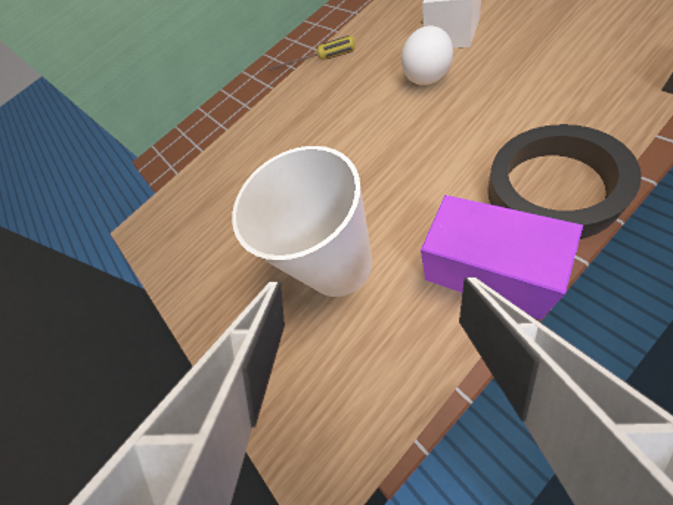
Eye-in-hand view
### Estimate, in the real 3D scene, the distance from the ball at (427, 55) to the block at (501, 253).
9.6 in

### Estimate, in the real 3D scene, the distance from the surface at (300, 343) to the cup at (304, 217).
4.3 in

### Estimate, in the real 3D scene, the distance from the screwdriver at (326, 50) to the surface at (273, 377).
16.8 in

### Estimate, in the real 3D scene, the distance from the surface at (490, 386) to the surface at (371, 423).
35.7 in

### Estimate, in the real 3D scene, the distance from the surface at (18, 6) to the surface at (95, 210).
72.2 in

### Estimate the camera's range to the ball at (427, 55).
13.1 in

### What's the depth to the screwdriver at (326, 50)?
17.6 in

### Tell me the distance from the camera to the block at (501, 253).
8.0 in

